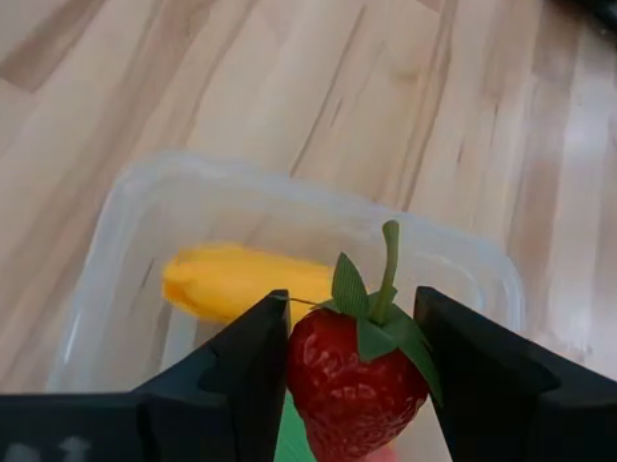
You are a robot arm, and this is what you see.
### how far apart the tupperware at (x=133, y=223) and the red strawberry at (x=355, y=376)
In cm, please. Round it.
15 cm

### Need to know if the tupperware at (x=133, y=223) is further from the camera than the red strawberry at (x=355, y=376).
yes

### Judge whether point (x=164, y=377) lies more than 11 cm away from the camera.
no

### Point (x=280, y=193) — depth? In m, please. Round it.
0.23 m

